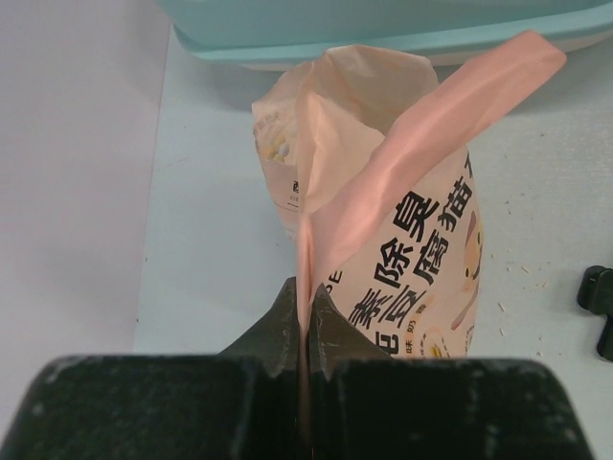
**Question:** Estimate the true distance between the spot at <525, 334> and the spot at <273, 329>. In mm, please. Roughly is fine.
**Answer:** 310 millimetres.

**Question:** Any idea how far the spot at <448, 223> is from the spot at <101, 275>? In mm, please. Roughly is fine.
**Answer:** 461 millimetres.

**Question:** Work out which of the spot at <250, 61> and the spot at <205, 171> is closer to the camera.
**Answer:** The spot at <250, 61>.

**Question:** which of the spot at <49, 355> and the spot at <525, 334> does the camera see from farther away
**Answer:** The spot at <49, 355>.

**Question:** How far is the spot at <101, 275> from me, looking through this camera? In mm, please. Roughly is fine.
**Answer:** 498 millimetres.

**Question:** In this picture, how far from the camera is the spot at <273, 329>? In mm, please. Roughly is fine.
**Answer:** 91 millimetres.

